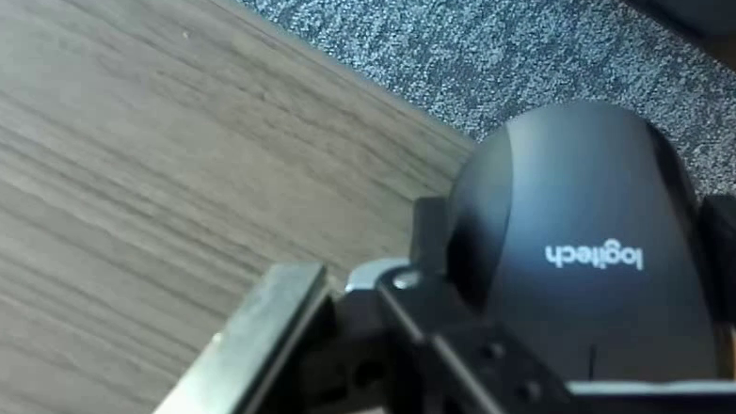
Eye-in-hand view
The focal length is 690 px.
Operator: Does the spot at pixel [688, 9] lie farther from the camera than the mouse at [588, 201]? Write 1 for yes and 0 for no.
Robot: 1
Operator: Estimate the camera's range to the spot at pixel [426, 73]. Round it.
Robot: 0.92 m
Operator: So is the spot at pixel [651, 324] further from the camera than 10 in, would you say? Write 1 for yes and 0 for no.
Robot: 0
